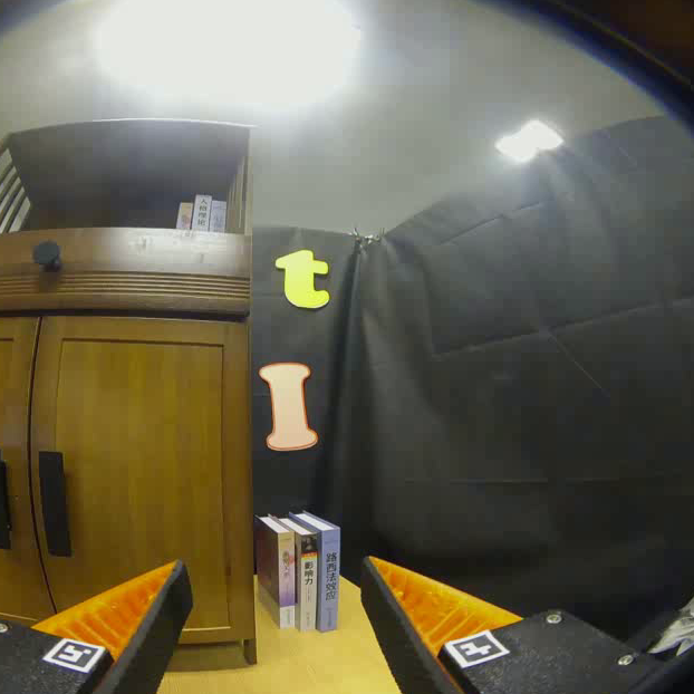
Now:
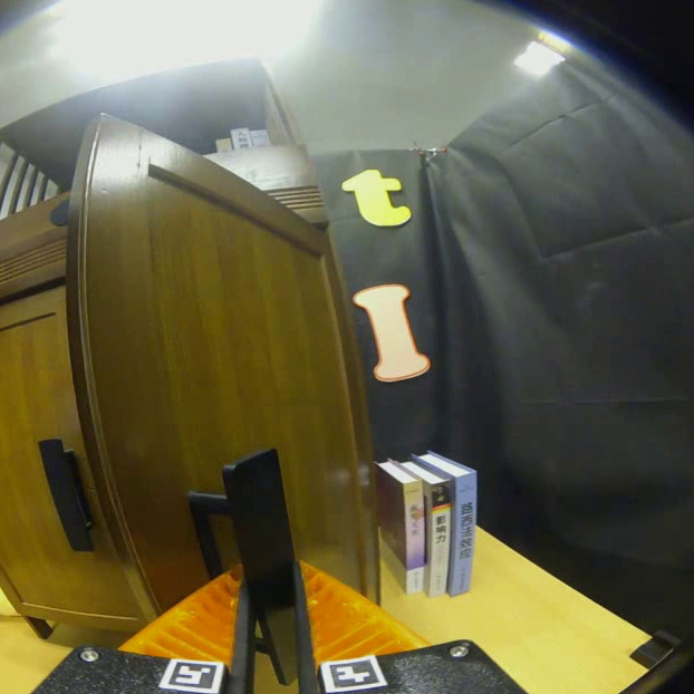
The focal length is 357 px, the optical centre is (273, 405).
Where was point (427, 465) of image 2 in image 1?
[301, 522]
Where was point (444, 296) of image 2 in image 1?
[341, 379]
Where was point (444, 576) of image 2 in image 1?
[313, 613]
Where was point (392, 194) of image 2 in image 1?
[317, 277]
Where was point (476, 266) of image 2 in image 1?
[376, 354]
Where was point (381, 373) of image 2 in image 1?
[272, 442]
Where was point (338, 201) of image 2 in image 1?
[268, 277]
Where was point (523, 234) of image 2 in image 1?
[424, 331]
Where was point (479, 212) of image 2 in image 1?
[390, 304]
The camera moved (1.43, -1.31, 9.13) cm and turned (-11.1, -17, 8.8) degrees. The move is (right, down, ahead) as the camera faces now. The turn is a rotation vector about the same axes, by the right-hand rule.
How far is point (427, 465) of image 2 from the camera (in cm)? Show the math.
Same point in image 1: (301, 522)
Lens distortion: too large to triangulate
Depth: about 56.9 cm
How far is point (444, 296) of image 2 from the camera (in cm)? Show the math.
Same point in image 1: (341, 379)
Lens distortion: too large to triangulate
Depth: about 98.4 cm
